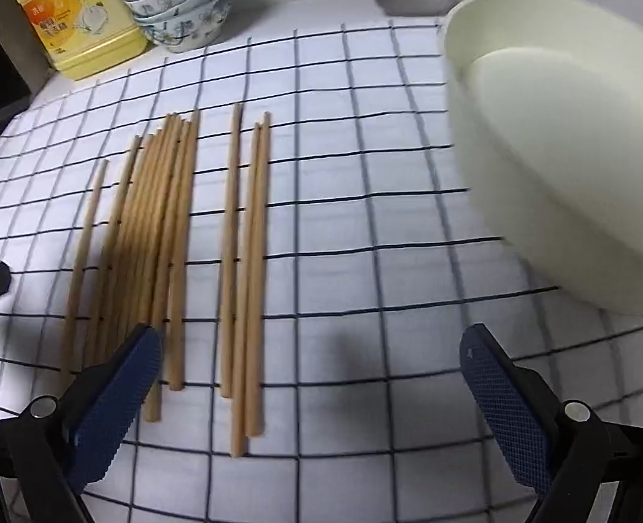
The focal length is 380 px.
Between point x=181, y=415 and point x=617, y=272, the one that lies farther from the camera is point x=181, y=415.
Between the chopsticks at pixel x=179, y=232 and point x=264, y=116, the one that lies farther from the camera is point x=264, y=116.
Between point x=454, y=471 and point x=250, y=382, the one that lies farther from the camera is point x=250, y=382.
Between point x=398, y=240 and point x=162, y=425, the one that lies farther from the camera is point x=398, y=240.
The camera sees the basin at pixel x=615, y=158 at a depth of 209 millimetres.
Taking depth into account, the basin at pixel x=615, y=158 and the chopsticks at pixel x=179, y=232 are 320 millimetres apart.
